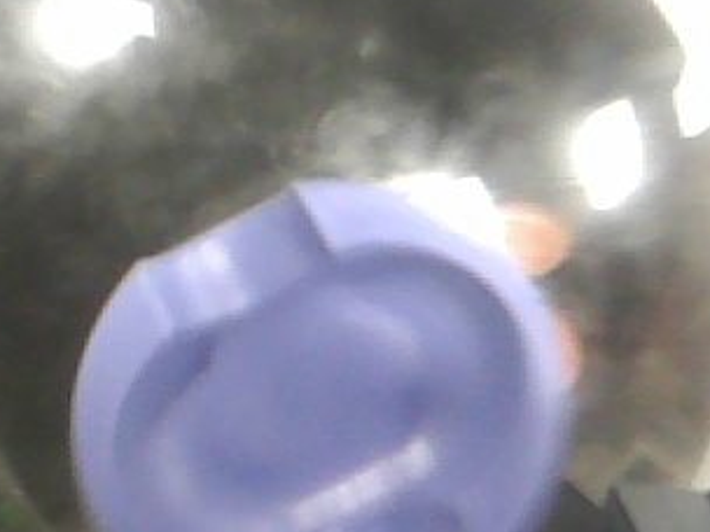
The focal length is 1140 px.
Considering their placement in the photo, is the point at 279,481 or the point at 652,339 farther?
the point at 652,339

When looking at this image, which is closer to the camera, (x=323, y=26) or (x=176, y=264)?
(x=176, y=264)

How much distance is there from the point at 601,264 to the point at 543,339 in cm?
5.7

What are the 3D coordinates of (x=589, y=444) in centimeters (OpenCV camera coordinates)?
(4.0, 3.1, 20.2)

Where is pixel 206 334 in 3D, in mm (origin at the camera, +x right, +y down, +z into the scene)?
(-19, 9, 144)

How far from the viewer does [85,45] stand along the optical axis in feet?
0.636

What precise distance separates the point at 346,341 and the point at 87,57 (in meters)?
0.080

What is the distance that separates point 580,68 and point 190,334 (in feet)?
0.305

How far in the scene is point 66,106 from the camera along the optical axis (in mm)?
194

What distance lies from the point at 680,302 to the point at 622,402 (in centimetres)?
2.0

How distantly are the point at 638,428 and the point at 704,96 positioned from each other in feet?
0.191

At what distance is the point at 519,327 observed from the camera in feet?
0.479

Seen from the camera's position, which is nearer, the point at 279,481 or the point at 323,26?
the point at 279,481

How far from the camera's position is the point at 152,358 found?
5.58 inches

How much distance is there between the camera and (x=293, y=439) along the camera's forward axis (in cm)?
14.8

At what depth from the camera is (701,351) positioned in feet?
0.668

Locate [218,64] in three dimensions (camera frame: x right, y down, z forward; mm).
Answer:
(-23, -35, 196)

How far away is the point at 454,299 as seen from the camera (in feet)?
0.477

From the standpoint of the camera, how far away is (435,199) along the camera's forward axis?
0.199 meters

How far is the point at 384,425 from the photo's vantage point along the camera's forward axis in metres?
0.149
